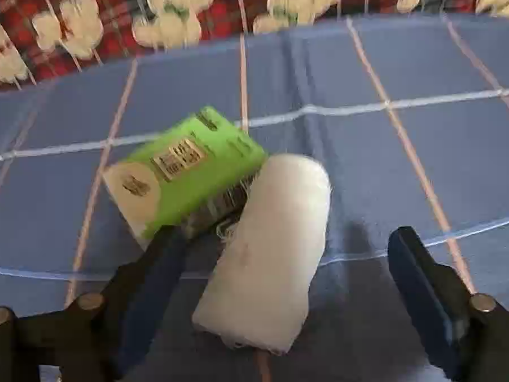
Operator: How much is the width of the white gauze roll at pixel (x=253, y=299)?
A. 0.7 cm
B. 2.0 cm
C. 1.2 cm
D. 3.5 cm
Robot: D
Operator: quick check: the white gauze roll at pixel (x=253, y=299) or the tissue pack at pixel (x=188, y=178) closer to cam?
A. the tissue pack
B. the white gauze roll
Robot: B
